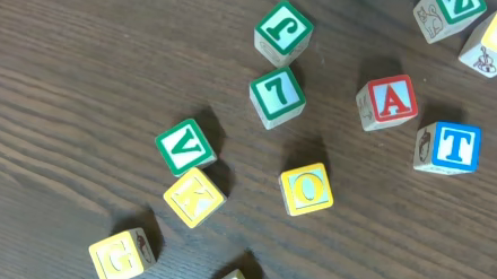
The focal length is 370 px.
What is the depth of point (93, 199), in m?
0.277
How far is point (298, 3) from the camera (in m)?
0.282
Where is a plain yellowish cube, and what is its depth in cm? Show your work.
Location: (122, 255)
Opposite edges: (95, 267), (149, 246)
Span in pixels = √((149 − 95)² + (267 − 246)²) = 58 px
Actual span ≈ 3.8 cm
Distance from the camera = focal length × actual span / span in pixels = 370 × 3.8 / 58 = 24.2 cm
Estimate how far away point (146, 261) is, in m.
0.253
